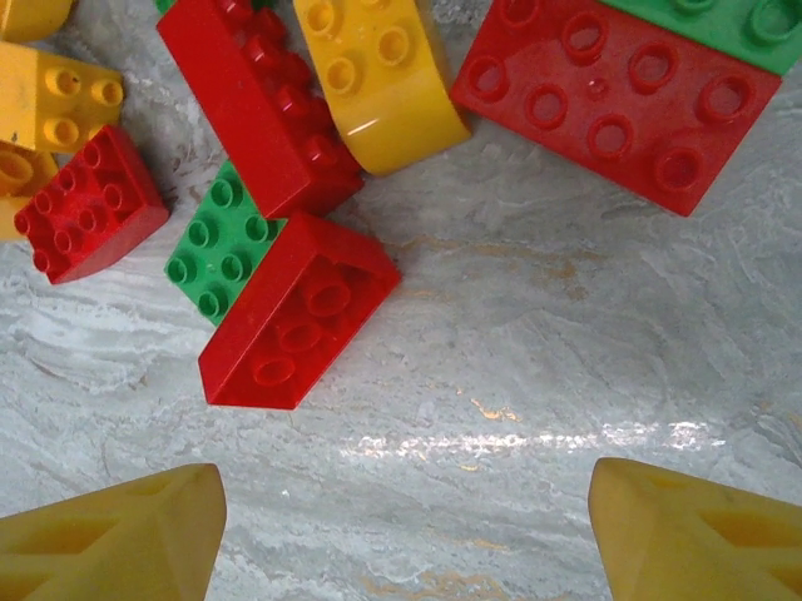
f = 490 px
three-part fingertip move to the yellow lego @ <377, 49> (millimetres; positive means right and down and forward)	(-7, -77, +70)
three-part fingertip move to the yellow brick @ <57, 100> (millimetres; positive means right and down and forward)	(-118, -63, +108)
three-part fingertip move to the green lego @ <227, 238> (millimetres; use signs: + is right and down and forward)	(-56, -24, +79)
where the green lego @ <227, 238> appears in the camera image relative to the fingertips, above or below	above
